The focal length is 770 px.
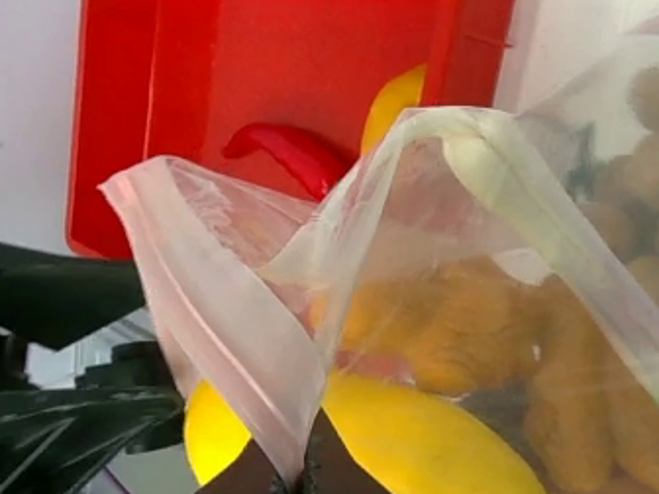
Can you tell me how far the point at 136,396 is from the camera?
0.834 ft

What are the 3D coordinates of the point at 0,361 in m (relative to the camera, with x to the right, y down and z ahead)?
(-0.132, 0.044, 0.291)

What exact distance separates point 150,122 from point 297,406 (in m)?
0.587

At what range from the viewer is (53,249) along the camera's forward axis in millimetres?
892

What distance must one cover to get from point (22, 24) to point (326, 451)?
2.670 ft

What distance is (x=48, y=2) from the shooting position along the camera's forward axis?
32.39 inches

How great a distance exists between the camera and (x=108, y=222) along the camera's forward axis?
0.671 m

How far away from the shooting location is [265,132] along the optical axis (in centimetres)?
55.8

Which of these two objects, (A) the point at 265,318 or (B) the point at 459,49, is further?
(B) the point at 459,49

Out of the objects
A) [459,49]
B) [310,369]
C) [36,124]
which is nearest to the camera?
[310,369]

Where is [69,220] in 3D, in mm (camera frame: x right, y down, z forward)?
(-231, -27, 657)

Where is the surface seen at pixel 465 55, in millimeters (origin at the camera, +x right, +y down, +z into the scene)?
(69, -101, 411)

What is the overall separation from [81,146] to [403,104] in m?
0.325

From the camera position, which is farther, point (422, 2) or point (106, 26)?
point (106, 26)

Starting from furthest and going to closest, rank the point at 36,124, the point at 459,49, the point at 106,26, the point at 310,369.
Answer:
the point at 36,124 > the point at 106,26 > the point at 459,49 > the point at 310,369

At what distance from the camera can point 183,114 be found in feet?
2.172

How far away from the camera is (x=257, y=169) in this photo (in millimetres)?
611

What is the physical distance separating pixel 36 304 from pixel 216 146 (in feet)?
1.216

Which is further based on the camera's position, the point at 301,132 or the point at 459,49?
the point at 301,132

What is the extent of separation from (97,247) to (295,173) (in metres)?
0.230

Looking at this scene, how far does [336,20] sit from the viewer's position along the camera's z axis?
0.546 m

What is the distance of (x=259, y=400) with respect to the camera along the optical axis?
123 mm

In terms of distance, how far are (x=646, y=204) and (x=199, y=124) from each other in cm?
41.8
